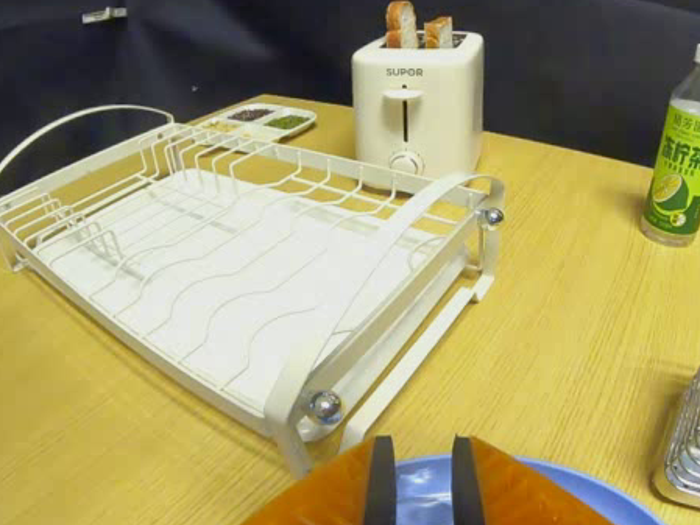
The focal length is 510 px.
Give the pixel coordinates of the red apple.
red apple not found
Is the surface at <75, 150> farther from the camera than the surface at <24, 394>, or is it the other way around?
the surface at <75, 150>
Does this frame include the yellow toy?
no
Does the surface at <591, 301> appear closer to the camera than the surface at <208, 465> in this picture?
no
